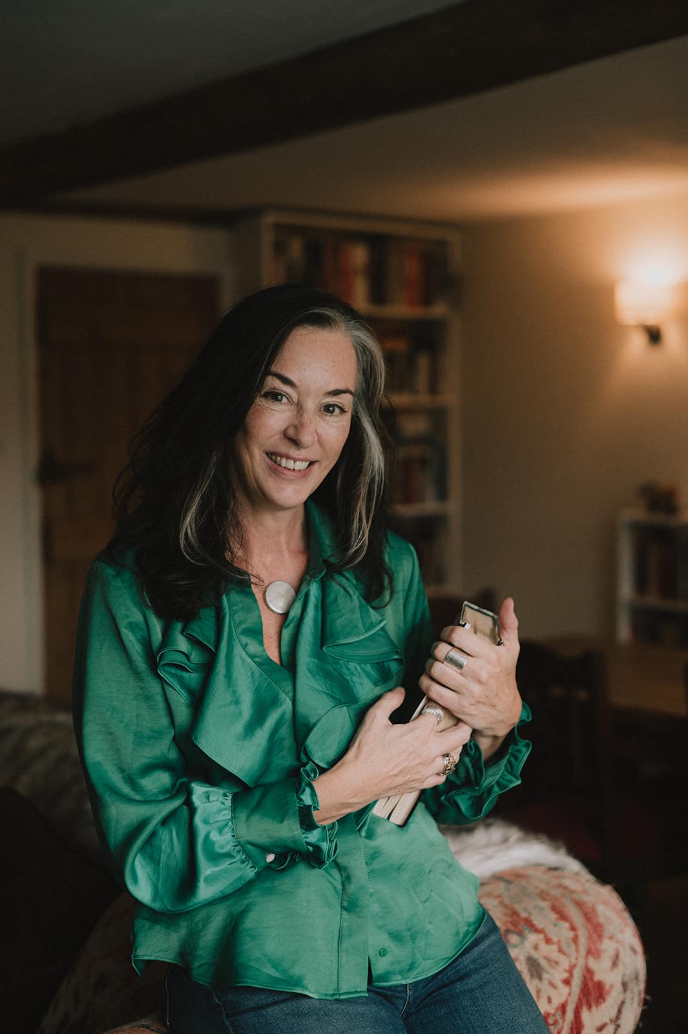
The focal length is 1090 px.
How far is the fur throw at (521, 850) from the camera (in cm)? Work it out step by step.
Opposite edges: (444, 830), (586, 871)
Physical span ~ 28.3 cm
Span in pixels = sqrt((586 - 444)**2 + (871 - 830)**2) = 148 px
Distance = focal length * physical span / span in pixels = 1090 * 28.3 / 148 = 208.4 cm
